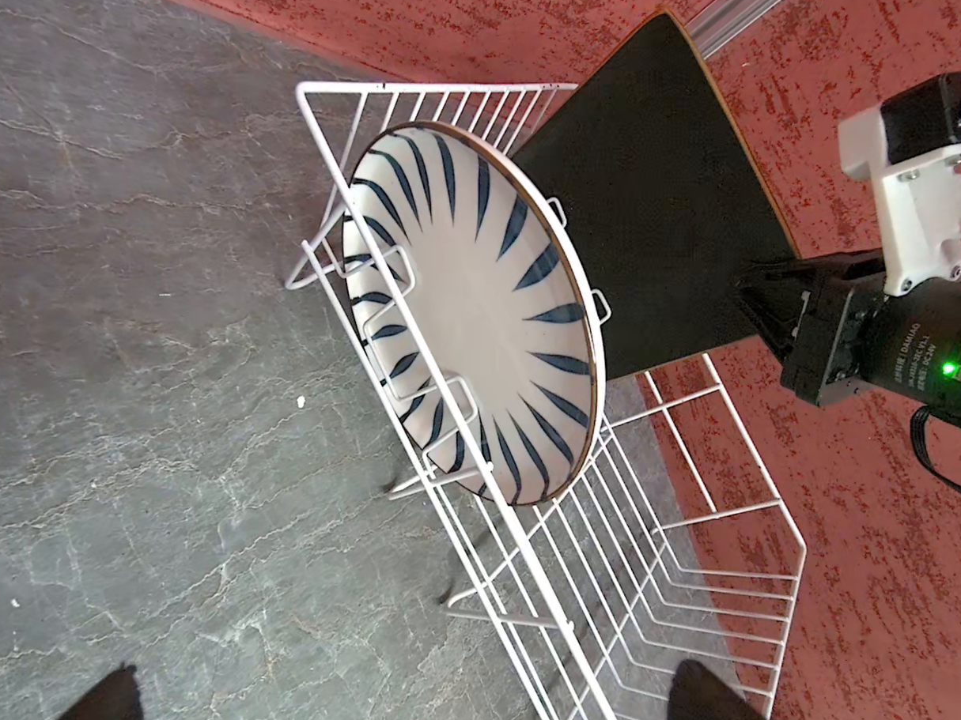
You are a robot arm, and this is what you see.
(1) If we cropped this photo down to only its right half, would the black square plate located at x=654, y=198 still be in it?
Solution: Yes.
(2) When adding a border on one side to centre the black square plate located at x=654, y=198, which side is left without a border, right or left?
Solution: Left.
